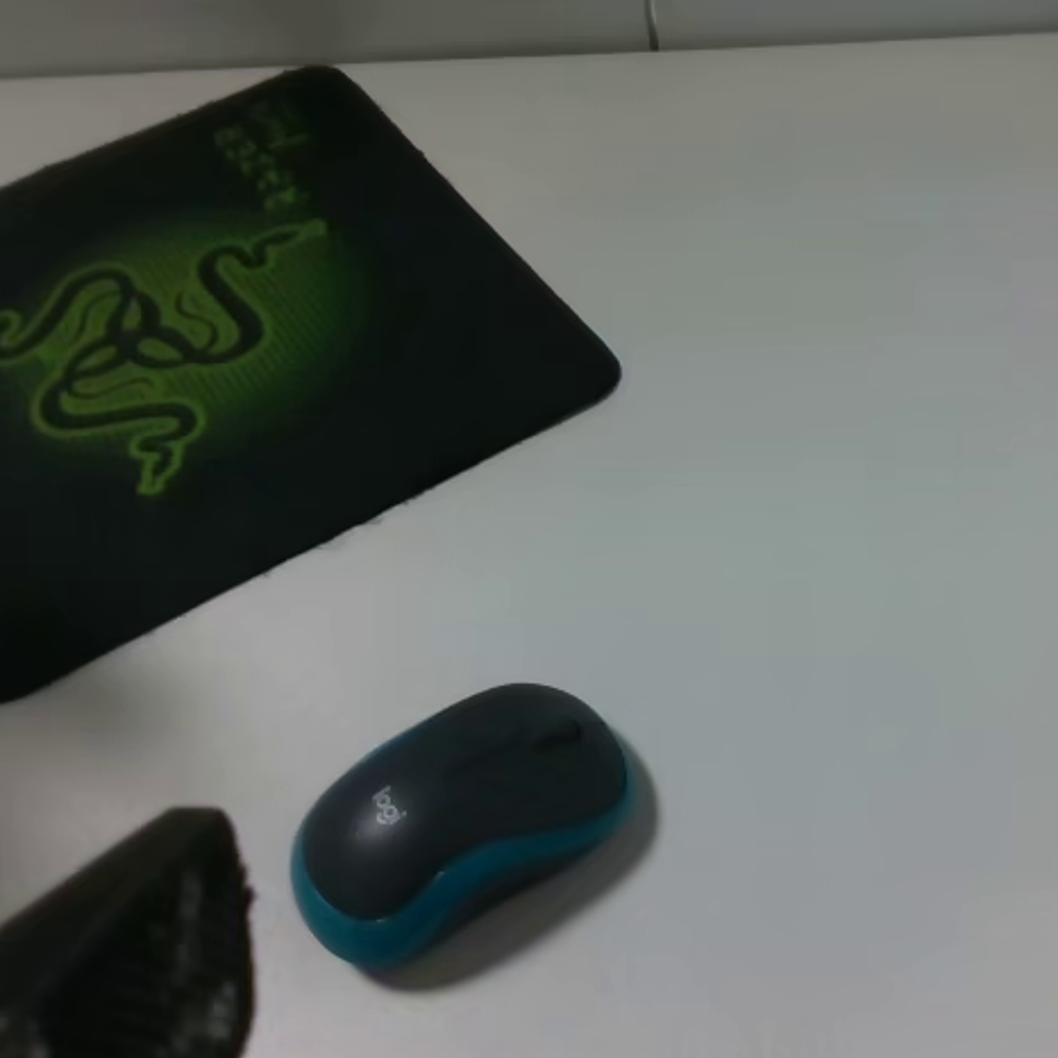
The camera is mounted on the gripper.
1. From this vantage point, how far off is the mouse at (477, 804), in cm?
37.3
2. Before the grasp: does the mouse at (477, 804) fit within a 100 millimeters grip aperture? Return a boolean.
True
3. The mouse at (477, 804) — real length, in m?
0.097
